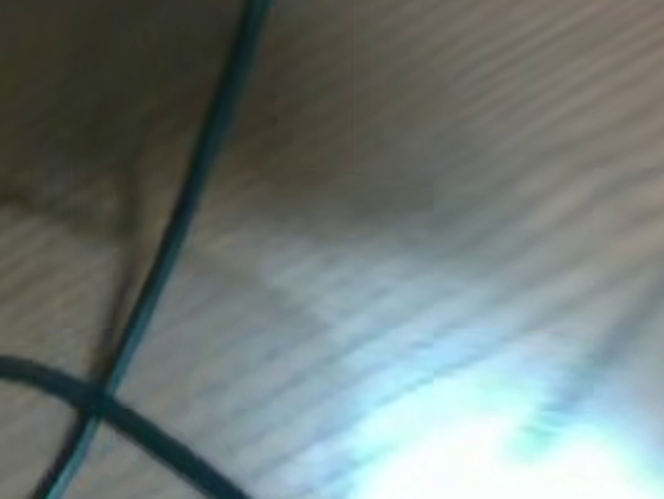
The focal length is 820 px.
Distance between the surface at (296,329) and the surface at (124,262) please
No need to be exact. Tell me briefly.
Around 0.04 m.

does the surface at (452,116) sit further than 0.3 m away from the lens
Answer yes or no.
no

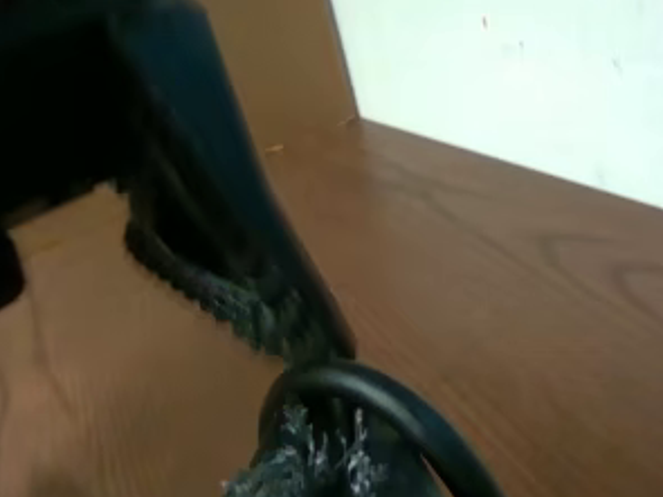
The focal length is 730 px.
Distance between the surface at (403,351) and the surface at (407,111) please
No need to be exact. Tell me briefly.
Around 0.50 m.

does the surface at (407,111) sit further than 0.5 m away from the lens
Answer yes or no.
yes

